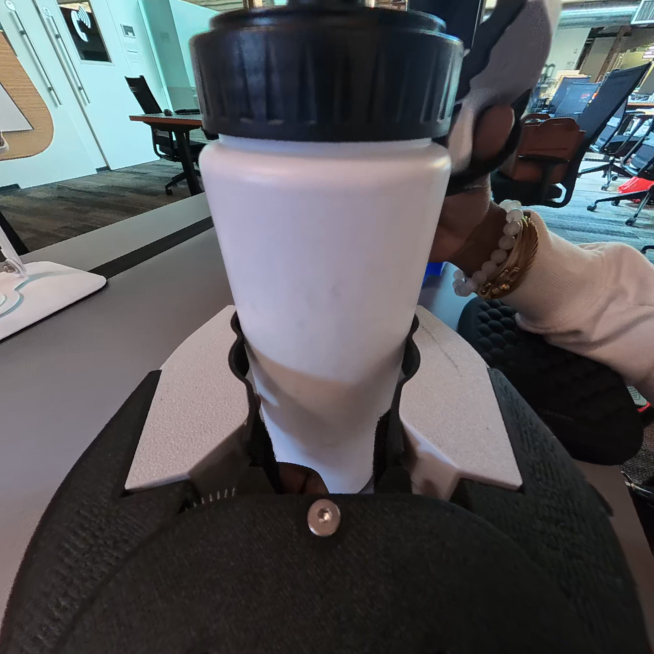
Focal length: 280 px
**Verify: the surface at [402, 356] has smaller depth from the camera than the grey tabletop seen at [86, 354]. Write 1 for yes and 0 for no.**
1

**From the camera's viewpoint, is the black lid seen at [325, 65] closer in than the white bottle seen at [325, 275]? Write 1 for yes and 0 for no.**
1

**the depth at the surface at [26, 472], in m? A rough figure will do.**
0.19 m.

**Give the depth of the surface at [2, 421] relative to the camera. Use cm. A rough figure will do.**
22 cm.

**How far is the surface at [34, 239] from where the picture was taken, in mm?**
2197 mm.

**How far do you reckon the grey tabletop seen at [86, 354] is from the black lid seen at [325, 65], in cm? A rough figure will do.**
33 cm.

